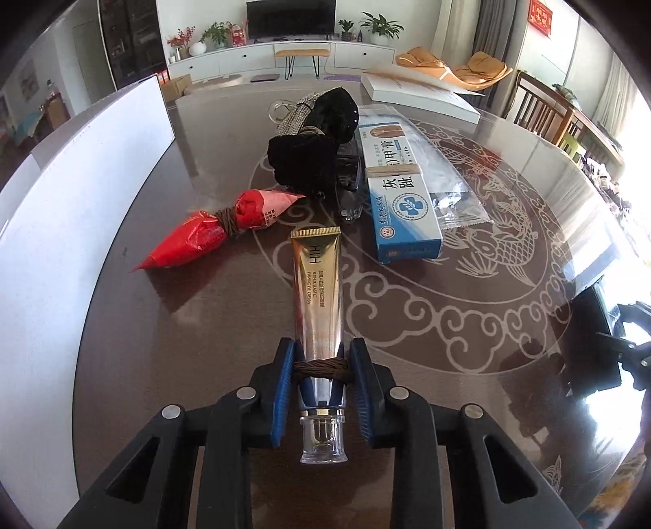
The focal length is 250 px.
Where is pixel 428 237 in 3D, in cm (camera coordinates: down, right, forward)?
(-2.7, 6.5, 13.6)

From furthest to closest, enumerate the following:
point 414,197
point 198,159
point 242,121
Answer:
1. point 242,121
2. point 198,159
3. point 414,197

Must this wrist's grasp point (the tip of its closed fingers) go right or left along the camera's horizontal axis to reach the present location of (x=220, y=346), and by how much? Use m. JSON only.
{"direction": "left", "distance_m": 0.056}

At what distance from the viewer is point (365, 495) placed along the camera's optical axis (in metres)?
0.093

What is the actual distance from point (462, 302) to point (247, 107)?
37.2 centimetres

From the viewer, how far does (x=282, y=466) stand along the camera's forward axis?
10.2 centimetres

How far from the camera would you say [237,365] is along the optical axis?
0.128m

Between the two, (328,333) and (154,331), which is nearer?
(328,333)

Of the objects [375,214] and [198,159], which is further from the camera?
[198,159]

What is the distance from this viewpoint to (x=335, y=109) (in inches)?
6.62

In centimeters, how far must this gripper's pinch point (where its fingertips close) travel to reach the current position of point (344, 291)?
4.0

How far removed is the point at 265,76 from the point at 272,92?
93.81 inches

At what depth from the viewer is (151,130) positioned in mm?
197

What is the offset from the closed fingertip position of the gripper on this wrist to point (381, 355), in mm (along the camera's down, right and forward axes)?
(6, 35, 2)

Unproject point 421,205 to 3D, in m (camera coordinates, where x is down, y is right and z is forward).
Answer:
(-0.050, 0.066, 0.148)

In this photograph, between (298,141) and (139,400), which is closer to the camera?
(139,400)

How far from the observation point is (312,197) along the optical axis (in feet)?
0.626

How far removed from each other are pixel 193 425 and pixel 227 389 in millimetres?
57

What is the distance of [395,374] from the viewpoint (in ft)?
0.417

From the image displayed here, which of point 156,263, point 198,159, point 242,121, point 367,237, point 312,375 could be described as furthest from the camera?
point 242,121

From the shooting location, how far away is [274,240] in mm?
169

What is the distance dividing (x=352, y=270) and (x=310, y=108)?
14.6 centimetres

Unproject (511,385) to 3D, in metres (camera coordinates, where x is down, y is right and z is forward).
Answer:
(0.069, 0.128, 0.119)

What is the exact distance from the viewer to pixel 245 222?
0.154 metres

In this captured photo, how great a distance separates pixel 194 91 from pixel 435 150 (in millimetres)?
2655

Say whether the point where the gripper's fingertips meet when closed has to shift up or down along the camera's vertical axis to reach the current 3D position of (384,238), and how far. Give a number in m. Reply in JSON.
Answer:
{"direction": "up", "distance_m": 0.061}

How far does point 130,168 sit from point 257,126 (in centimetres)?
15.8
